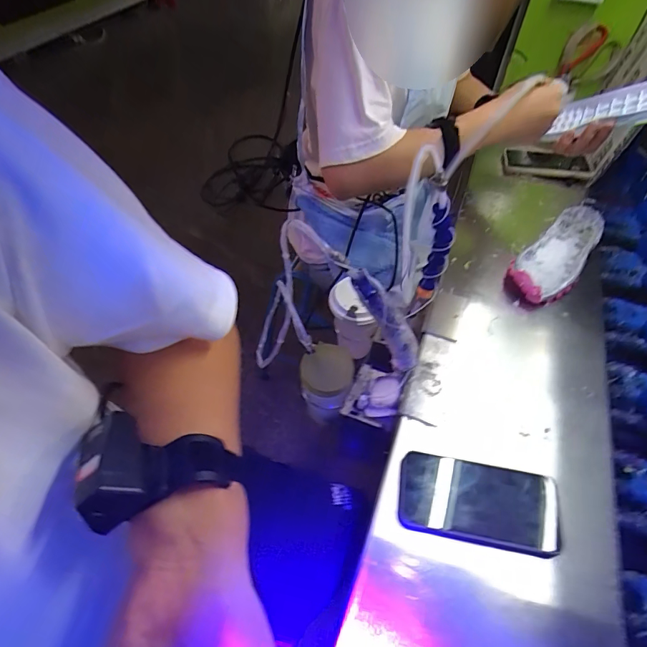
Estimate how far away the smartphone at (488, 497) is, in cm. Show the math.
Edge pixels: (398, 491), (559, 522)
Real span parallel to the image plane: about 17.2 cm
Span in pixels = sqrt((559 - 398)^2 + (522 - 491)^2) = 164 px
Focal length: about 410 px
Depth = focal length * real span / span in pixels = 410 * 17.2 / 164 = 43.0 cm
